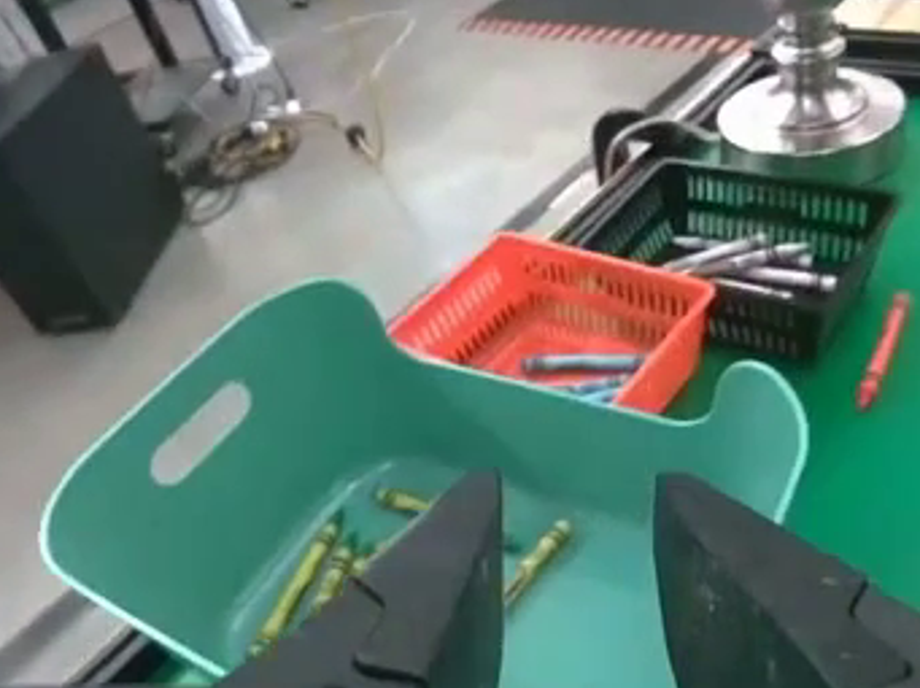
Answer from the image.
Determine whether a 25 centimeters forward translation of the gripper leaves the fingertips short of the point level with the orange-red crayon at (905, 298). Yes or no?
yes
Estimate from the photo: is the large teal bin at (346, 416) within 83 centimeters of the gripper's fingertips in a straight line? Yes or no?
yes
So in this frame, is the gripper off to the left or the right of the orange-red crayon at (905, 298)?
left
Against the large teal bin at (346, 416), is the orange-red crayon at (905, 298) down or up in the picture?
up
